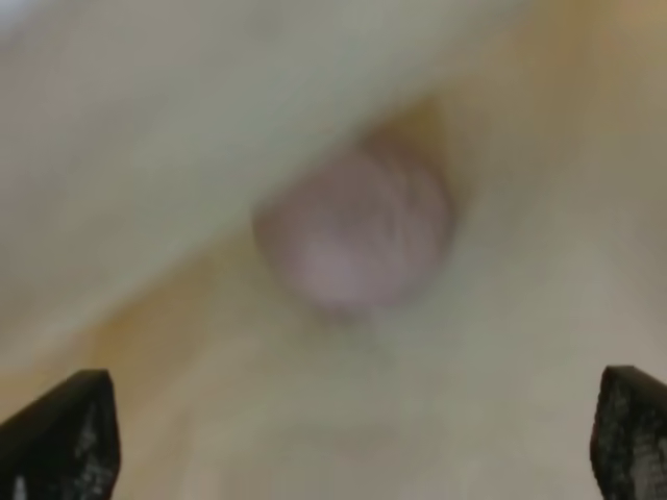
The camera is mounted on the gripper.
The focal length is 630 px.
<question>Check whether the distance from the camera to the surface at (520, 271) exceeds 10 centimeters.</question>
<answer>Yes</answer>
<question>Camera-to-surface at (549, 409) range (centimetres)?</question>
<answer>24 centimeters</answer>
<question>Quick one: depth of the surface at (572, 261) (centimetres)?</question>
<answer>25 centimeters</answer>
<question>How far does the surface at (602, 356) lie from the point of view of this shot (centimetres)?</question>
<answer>24 centimeters</answer>
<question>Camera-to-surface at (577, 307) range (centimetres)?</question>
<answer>24 centimeters</answer>
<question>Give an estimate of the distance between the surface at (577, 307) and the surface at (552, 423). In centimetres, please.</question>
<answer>4 centimeters</answer>
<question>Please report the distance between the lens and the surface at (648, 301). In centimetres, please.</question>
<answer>24 centimeters</answer>
